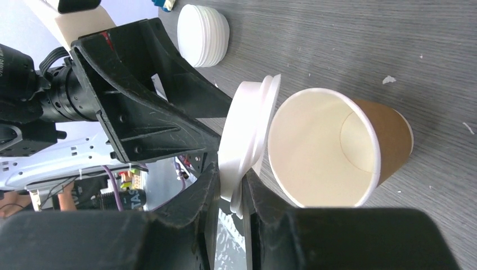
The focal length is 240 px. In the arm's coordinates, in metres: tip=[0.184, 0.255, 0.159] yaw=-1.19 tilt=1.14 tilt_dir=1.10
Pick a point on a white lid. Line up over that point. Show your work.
White lid: pixel (247, 124)
Where the gripper would land: (317, 152)
Offset right in the picture ≈ 0.023 m (as if seen from straight overhead; perspective puts the point's pixel left of the landing spot)
Offset up in the picture ≈ 0.028 m
Picture right, in the arm's axes = (cos(yaw), sin(yaw)) = (cos(-1.19), sin(-1.19)) = (0.372, -0.928)
Picture up, in the arm's axes = (-sin(yaw), cos(yaw)) = (0.928, 0.372)
Move = offset right * picture right + offset up * picture up = 0.023 * (0.372, -0.928) + 0.028 * (0.928, 0.372) = (0.035, -0.011) m
New position = tip + move = (0.184, 0.255) + (0.035, -0.011) = (0.219, 0.244) m
Distance to move = sqrt(0.035^2 + (-0.011)^2) = 0.037 m
Lined up to begin with (within 0.02 m)? 0.037 >= 0.02, so no
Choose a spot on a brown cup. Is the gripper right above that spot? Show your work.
Brown cup: pixel (394, 140)
Where the gripper would land: (317, 152)
Offset right in the picture ≈ 0.053 m
Offset up in the picture ≈ 0.015 m
Picture right, in the arm's axes = (cos(yaw), sin(yaw)) = (cos(-1.19), sin(-1.19)) = (0.372, -0.928)
Picture up, in the arm's axes = (-sin(yaw), cos(yaw)) = (0.928, 0.372)
Move = offset right * picture right + offset up * picture up = 0.053 * (0.372, -0.928) + 0.015 * (0.928, 0.372) = (0.034, -0.044) m
New position = tip + move = (0.184, 0.255) + (0.034, -0.044) = (0.218, 0.211) m
Distance to move = sqrt(0.034^2 + (-0.044)^2) = 0.056 m
Lined up (within 0.02 m)? 0.056 >= 0.02, so no
